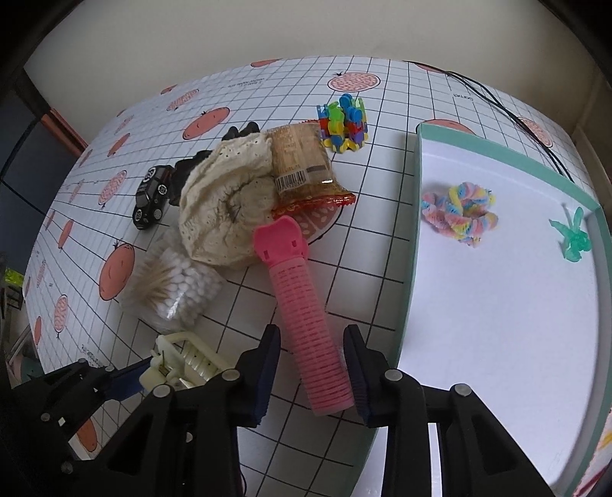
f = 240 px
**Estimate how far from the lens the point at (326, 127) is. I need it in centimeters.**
About 16cm.

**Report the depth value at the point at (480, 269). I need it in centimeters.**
About 12cm.

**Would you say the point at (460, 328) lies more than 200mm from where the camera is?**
No.

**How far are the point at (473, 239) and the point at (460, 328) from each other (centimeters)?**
About 6cm.

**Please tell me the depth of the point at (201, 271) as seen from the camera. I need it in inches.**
About 5in.

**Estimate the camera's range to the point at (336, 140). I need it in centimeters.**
About 16cm.

